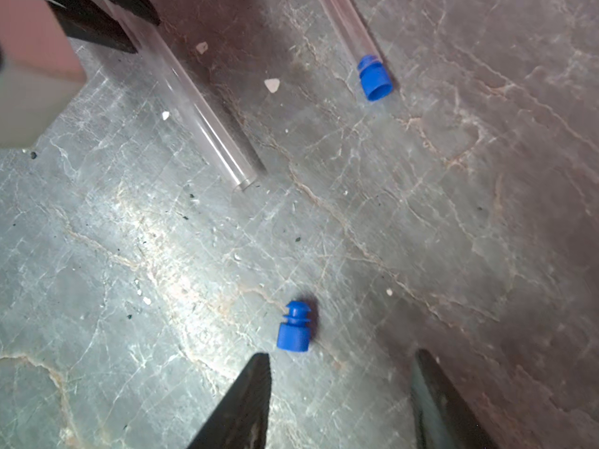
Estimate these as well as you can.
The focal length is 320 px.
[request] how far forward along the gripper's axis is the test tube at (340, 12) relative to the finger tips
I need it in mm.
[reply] 152
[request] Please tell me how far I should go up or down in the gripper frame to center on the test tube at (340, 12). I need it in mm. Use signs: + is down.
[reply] -94
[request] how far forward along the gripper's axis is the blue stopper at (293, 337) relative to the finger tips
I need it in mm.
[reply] 43
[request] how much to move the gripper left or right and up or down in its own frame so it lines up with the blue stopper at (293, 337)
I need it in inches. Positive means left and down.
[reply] [+0.9, +1.4]
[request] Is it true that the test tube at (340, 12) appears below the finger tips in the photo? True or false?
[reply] false
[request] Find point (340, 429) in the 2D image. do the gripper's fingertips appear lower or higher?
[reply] higher
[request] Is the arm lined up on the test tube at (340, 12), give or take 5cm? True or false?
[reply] false
